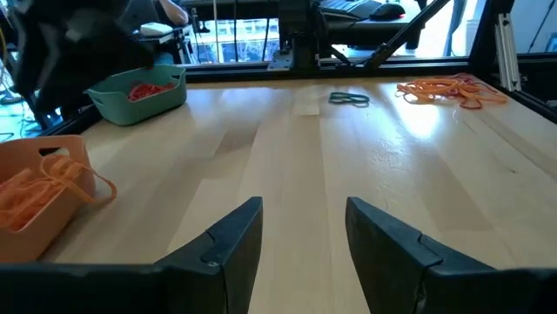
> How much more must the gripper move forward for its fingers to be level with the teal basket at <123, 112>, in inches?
Still 13.2 in.
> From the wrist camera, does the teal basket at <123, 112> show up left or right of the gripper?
From what I can see, left.
